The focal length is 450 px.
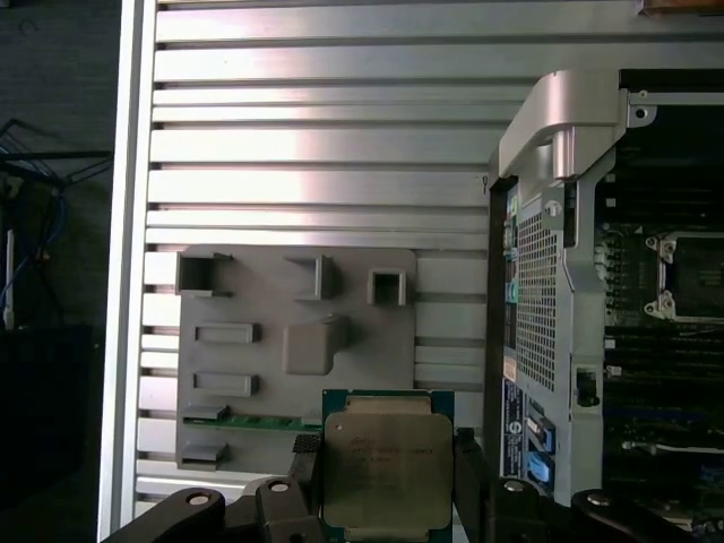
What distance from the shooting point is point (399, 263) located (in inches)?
15.96

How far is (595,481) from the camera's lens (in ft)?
0.746

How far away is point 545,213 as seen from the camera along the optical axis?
251 mm

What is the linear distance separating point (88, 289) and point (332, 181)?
121.0cm

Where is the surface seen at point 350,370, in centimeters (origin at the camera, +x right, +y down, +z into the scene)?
(-0.9, 8.5, 40.5)

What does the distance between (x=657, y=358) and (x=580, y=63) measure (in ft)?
0.875

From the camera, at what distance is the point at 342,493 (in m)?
0.147

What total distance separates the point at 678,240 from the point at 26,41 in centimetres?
180.1

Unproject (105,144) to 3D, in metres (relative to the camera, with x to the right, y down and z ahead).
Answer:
(-0.771, -0.401, 1.350)

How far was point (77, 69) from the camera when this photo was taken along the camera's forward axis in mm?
1369

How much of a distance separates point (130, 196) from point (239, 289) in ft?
0.483

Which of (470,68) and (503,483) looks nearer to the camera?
(503,483)

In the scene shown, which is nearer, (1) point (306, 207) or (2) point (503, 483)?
(2) point (503, 483)

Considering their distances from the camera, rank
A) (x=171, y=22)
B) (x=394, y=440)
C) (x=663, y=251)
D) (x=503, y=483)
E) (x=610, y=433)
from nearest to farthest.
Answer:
(x=503, y=483) → (x=394, y=440) → (x=610, y=433) → (x=663, y=251) → (x=171, y=22)

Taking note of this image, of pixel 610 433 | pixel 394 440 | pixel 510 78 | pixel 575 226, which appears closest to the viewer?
pixel 394 440

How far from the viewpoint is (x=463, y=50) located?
412mm

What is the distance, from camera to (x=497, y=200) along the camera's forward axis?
0.387 meters

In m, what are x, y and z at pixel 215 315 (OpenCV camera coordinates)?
(-0.134, 0.036, 0.417)

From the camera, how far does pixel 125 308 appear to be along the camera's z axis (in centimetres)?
43.6

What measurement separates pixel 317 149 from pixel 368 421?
323mm

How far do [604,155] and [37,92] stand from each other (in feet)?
5.516

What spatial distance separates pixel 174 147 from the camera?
435 millimetres

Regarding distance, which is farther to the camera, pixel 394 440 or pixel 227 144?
pixel 227 144
